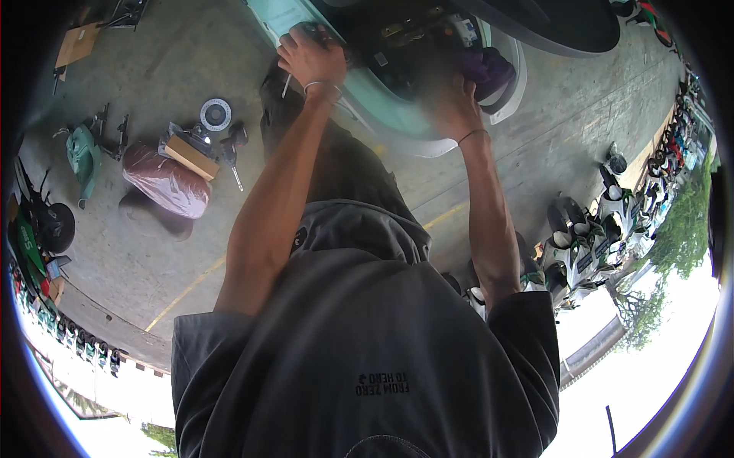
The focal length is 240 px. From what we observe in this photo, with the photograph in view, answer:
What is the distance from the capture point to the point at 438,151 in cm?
40.9

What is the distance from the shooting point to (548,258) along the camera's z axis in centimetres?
227.3

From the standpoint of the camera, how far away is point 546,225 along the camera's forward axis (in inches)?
97.35

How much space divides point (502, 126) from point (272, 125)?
4.859ft

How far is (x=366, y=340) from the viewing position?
206 millimetres

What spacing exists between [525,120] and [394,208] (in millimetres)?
1581

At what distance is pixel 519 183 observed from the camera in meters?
1.86

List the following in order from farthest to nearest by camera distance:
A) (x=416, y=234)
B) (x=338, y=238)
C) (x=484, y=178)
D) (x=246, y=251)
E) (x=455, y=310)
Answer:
1. (x=416, y=234)
2. (x=338, y=238)
3. (x=484, y=178)
4. (x=455, y=310)
5. (x=246, y=251)

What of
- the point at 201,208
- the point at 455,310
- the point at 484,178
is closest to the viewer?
the point at 455,310

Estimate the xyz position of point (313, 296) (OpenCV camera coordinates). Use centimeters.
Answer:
(-5.9, 7.5, 24.4)

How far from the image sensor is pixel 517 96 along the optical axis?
35.3 cm

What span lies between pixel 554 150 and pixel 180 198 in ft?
9.84

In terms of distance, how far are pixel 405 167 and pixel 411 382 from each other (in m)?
1.43

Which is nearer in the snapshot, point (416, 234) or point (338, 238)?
point (338, 238)

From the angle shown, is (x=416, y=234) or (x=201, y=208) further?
(x=201, y=208)

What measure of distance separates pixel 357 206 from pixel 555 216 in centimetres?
293.4

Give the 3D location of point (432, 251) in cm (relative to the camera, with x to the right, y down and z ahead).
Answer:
(58.5, 22.0, 208.0)

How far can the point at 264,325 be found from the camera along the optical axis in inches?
7.40

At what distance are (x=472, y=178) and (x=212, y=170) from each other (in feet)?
4.04

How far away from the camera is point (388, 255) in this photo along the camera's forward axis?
0.41 m

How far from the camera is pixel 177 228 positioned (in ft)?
4.13

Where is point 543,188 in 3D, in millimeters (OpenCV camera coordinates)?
(1930, -427, 2044)
